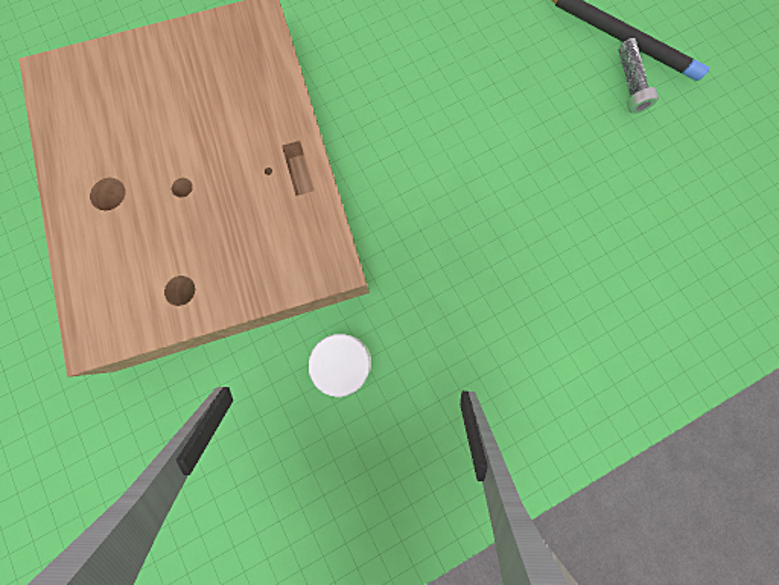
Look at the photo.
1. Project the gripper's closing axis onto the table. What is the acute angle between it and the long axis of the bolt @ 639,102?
82 degrees
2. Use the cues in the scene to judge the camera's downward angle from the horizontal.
81 degrees
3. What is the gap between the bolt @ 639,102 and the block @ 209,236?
0.200 m
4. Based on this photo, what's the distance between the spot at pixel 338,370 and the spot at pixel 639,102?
0.252 m
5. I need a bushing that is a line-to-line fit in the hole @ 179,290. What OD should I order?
0.016 m
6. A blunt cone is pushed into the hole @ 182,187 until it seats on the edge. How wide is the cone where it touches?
0.012 m
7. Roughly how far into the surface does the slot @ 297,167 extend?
0.013 m
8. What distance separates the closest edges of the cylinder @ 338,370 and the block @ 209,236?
0.019 m
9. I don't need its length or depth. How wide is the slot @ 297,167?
0.011 m
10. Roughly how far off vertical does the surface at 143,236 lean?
90 degrees
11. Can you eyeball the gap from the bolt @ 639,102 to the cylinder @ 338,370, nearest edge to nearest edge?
0.232 m
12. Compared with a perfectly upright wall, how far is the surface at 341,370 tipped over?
90 degrees
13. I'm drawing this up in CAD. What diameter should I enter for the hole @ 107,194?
0.020 m
